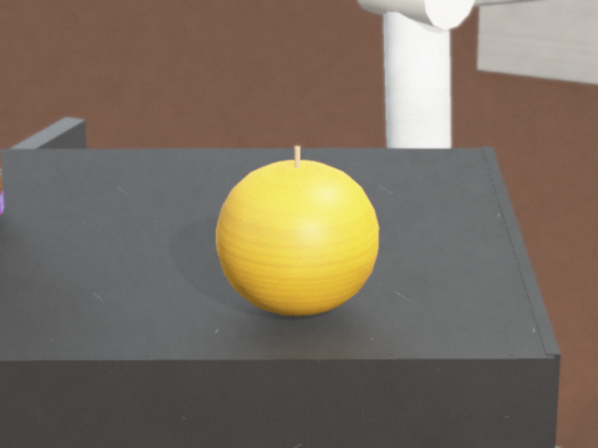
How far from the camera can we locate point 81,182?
1.061 metres

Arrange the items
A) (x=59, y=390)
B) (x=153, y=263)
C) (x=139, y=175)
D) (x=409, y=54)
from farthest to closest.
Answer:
(x=409, y=54) > (x=139, y=175) > (x=153, y=263) > (x=59, y=390)

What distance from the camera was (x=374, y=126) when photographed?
167.05 inches

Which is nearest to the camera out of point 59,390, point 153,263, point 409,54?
point 59,390

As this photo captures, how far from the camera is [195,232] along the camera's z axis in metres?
0.987

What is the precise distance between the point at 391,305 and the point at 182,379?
117 mm

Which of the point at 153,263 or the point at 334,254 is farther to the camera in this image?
the point at 153,263

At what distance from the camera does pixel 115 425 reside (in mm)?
853

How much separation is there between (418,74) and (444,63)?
23 mm

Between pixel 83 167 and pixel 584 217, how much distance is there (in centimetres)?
271.4

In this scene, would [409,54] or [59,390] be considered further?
[409,54]

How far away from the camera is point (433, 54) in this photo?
4.453ft

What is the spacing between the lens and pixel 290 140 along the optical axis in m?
4.150

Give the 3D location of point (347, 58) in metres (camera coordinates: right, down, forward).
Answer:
(0.125, -0.432, 4.764)

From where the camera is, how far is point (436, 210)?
1.019m

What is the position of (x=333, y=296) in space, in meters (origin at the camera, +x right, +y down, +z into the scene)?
(0.016, 0.034, 0.861)

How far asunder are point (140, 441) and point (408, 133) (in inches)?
22.62

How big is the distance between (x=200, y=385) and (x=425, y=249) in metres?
0.175

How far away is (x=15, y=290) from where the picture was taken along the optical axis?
91.5 cm

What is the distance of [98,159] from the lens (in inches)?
43.25

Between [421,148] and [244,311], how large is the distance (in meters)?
0.262

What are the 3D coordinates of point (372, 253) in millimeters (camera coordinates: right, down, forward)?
(35, 14, 870)

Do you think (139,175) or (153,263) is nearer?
(153,263)
